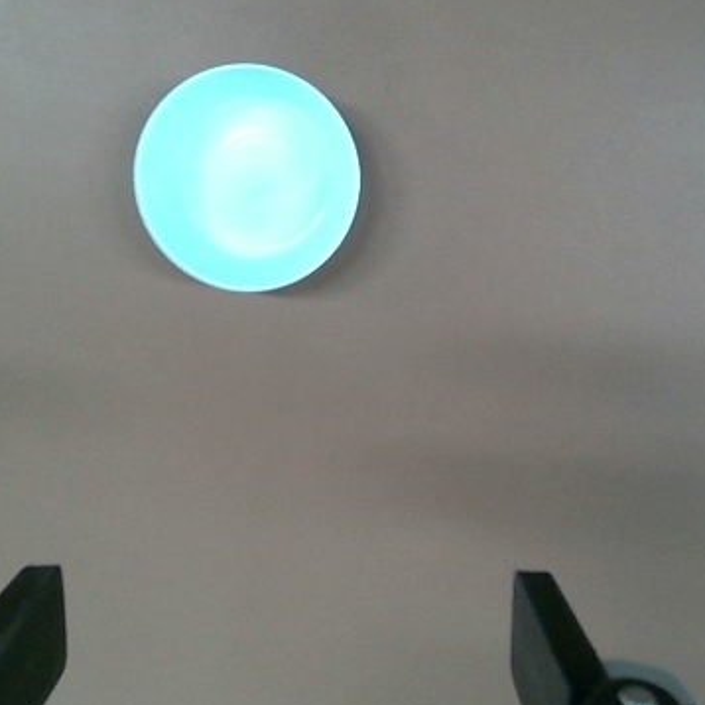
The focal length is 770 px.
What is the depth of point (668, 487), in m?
0.475
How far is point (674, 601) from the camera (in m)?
0.487
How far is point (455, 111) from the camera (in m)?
0.442
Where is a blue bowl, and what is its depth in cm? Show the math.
Location: (247, 158)
Edges: (247, 64), (247, 290)
Span in the image = 290 − 64 = 226 px
True span ≈ 12.4 cm
Depth = focal length × true span ÷ span in the image = 770 × 12.4 ÷ 226 = 42.2 cm
